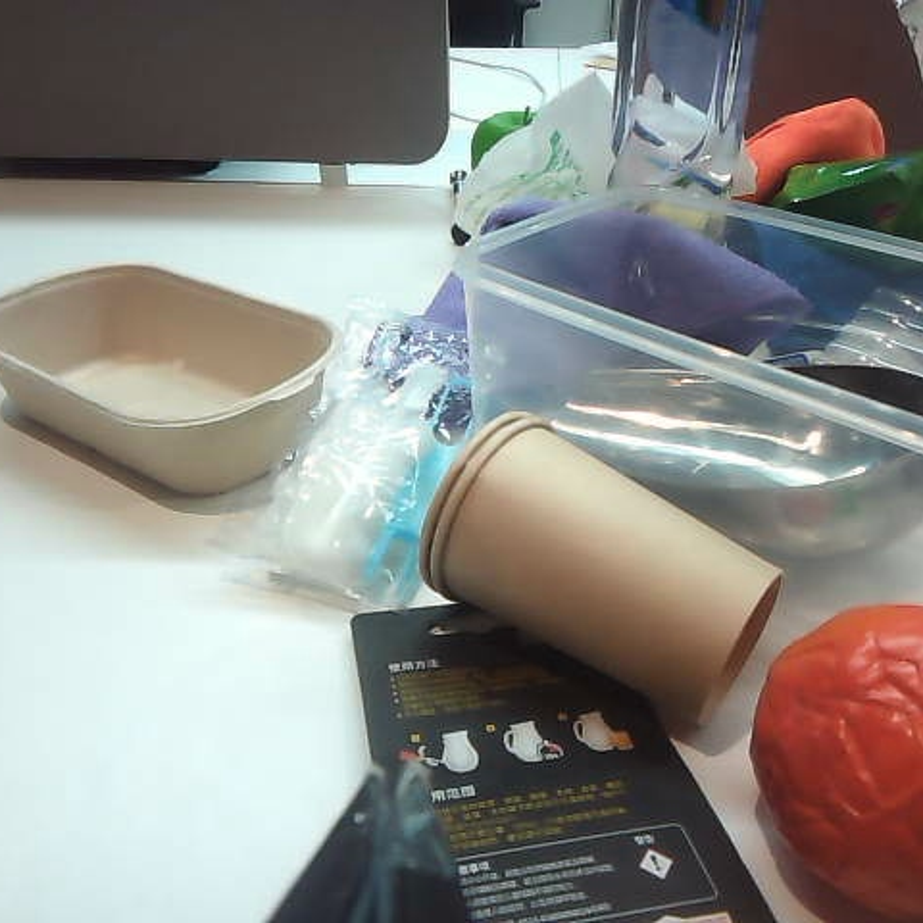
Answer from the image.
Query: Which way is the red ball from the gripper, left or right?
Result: Right.
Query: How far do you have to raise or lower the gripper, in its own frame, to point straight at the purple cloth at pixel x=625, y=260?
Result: 40 millimetres down.
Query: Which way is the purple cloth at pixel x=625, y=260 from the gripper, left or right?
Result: Right.
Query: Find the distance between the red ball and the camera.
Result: ~194 millimetres.
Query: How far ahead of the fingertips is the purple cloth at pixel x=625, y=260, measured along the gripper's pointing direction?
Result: ~354 millimetres.
